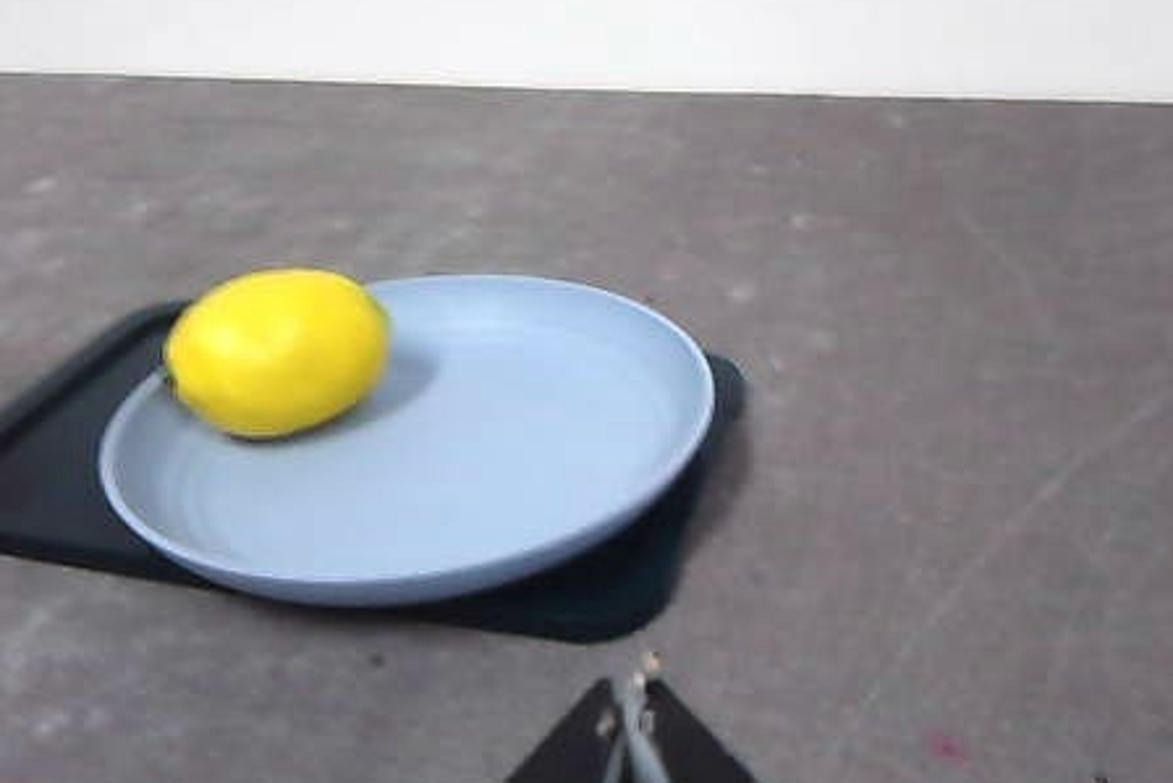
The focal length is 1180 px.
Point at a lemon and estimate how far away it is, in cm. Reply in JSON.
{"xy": [278, 349], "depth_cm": 39.1}
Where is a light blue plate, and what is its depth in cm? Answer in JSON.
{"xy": [477, 472], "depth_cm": 40.0}
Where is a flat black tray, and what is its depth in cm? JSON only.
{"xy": [19, 480], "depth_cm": 41.7}
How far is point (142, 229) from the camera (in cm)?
61.0
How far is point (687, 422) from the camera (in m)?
0.386
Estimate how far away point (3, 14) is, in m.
0.836
